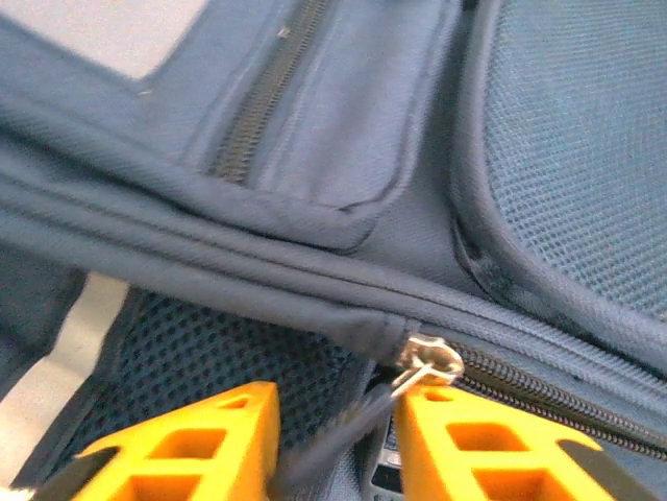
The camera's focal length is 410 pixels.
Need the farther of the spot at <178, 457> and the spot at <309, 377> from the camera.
The spot at <309, 377>.
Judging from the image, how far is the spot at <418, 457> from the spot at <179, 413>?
4.4 centimeters.
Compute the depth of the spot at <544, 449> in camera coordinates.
6.1 centimeters.
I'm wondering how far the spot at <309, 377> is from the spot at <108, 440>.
6.0 centimeters.
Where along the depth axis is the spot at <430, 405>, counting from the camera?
7.6 centimeters.
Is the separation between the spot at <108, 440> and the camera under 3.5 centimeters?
No.
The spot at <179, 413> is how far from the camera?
7.5 centimeters.
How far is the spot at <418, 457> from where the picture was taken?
7.1 centimeters.
